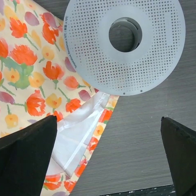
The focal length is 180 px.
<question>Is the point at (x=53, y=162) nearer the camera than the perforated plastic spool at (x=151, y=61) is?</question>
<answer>No.</answer>
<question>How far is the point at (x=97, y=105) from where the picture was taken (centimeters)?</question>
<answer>34.1</answer>
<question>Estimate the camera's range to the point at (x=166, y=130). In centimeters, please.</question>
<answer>13.1</answer>
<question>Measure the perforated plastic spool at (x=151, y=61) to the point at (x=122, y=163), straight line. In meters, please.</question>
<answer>0.238</answer>
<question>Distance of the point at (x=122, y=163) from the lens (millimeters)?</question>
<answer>395</answer>
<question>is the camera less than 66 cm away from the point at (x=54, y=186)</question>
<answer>Yes.</answer>
